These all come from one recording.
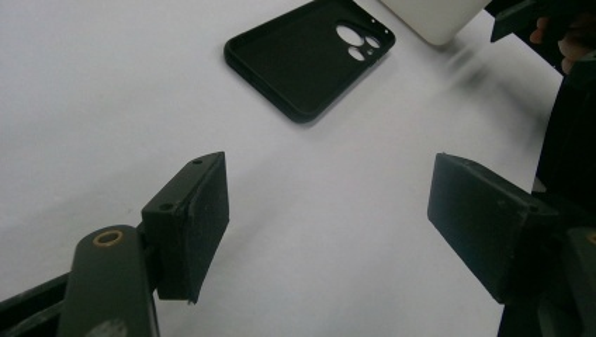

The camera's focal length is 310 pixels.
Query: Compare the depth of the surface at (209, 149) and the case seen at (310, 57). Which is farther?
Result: the case seen at (310, 57)
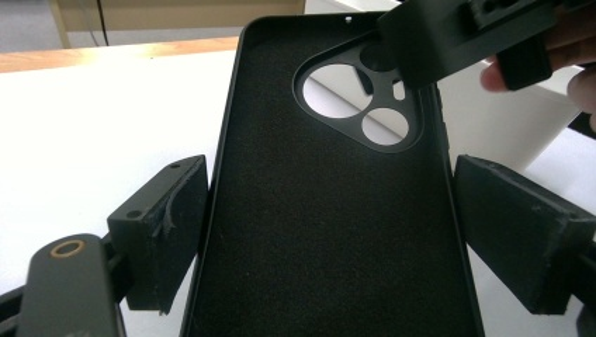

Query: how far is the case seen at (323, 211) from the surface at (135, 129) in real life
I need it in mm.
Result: 216 mm
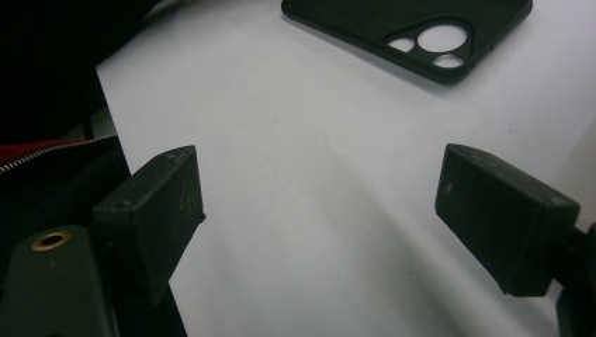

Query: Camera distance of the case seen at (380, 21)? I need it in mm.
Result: 214 mm
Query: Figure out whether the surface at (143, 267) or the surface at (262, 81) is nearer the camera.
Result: the surface at (143, 267)
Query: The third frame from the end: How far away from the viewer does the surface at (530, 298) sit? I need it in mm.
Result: 72 mm
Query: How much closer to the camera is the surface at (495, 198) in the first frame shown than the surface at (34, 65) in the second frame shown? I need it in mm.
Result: 260 mm
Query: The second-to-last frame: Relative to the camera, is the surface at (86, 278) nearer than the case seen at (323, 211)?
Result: yes
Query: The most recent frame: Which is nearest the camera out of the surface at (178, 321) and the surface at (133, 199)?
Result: the surface at (133, 199)
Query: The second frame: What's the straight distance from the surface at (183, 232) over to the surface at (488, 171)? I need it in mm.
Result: 79 mm
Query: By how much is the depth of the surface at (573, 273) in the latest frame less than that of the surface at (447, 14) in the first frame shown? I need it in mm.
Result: 247 mm
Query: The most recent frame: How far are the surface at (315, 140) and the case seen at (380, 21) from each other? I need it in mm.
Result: 104 mm
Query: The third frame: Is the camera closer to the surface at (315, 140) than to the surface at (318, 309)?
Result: no
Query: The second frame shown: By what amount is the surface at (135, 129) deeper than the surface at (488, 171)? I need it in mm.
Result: 172 mm
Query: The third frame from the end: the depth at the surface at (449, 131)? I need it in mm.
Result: 270 mm
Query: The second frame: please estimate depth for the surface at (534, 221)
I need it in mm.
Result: 64 mm
